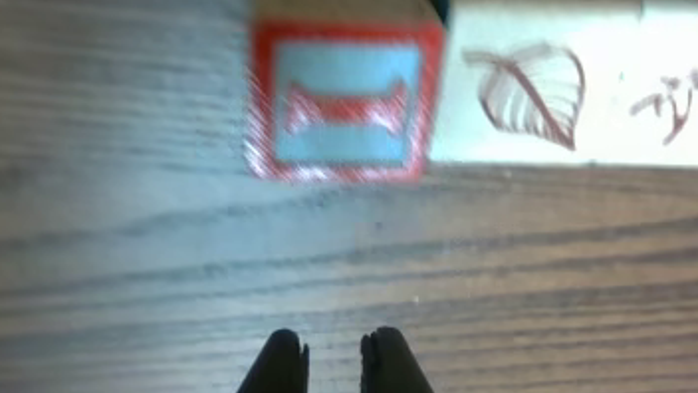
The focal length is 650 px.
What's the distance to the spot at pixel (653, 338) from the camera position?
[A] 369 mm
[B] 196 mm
B
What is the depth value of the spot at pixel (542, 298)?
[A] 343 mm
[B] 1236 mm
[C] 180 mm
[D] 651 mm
C
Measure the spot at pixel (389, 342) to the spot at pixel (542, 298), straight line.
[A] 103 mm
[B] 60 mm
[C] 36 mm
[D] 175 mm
A
